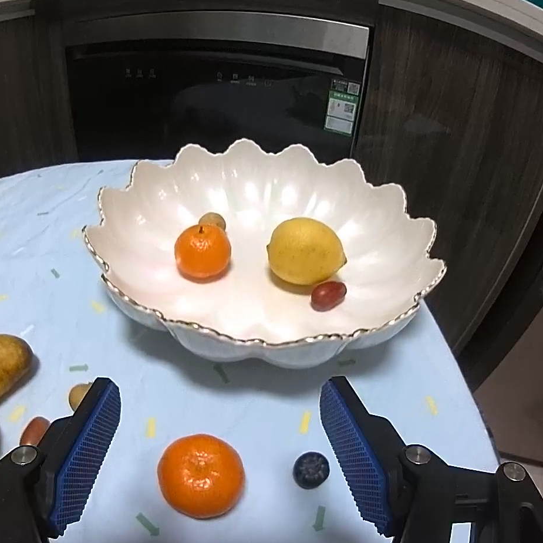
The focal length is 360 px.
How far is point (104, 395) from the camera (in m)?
0.104
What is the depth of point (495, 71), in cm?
31.6
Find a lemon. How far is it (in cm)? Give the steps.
Position in the image: (303, 251)
Endpoints: (269, 262), (339, 239)
Size in pixels = √((339 − 269)² + (262 − 239)²) = 74 px
Physical size ≈ 5.8 cm
Distance = focal length × physical size / size in pixels = 360 × 5.8 / 74 = 28.2 cm
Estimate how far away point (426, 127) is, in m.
0.423
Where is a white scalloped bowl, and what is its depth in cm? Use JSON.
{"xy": [242, 315], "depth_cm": 27.2}
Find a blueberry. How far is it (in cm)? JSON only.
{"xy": [310, 471], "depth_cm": 17.8}
